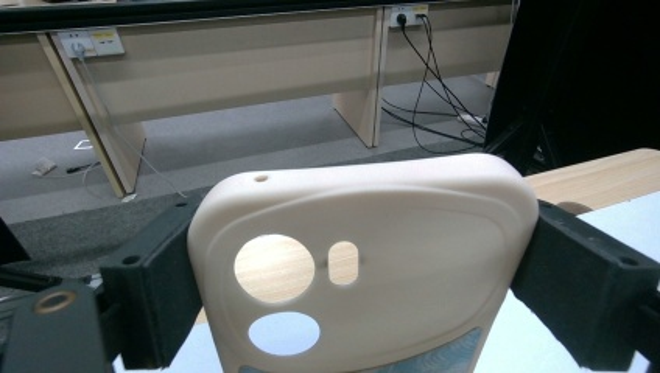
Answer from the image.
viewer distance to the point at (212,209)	0.2 feet
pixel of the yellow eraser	not in the image
